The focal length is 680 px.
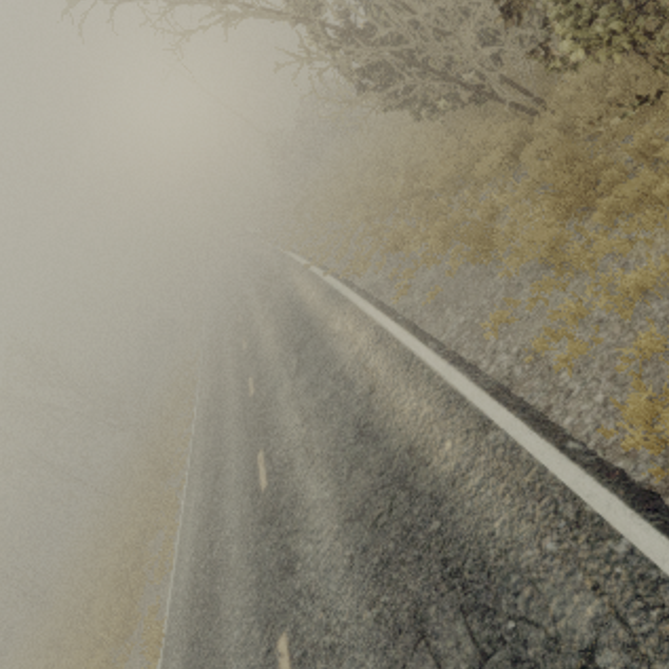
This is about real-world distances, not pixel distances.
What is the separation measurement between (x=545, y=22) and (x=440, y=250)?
4.58 meters

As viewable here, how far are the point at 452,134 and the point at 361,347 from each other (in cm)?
612

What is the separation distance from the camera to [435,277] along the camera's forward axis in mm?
11630

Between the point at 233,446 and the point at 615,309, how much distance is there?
11.4 m

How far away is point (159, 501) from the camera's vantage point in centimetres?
2140

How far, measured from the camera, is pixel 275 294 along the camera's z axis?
24873 millimetres

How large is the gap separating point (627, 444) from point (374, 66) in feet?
34.7

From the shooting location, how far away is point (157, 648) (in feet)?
40.5

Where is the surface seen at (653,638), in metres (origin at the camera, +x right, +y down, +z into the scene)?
(1.79, 1.73, 4.33)

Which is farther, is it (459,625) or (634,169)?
(634,169)

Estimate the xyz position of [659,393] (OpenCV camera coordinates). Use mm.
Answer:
(2458, 433, 5701)

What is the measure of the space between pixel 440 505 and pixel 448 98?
987cm

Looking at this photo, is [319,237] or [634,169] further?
[319,237]

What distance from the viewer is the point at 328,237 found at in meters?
22.7

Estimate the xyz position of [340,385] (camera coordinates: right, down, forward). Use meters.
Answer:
(0.04, 0.85, 11.91)

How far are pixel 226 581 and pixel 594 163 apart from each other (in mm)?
8147

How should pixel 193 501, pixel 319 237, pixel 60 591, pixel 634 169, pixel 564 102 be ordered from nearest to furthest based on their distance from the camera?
pixel 634 169, pixel 564 102, pixel 193 501, pixel 319 237, pixel 60 591

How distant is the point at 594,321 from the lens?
7.00 meters

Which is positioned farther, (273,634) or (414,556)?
(273,634)

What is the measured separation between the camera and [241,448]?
1540 cm

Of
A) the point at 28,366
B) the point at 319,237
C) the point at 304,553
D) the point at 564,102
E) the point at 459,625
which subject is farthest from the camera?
the point at 28,366
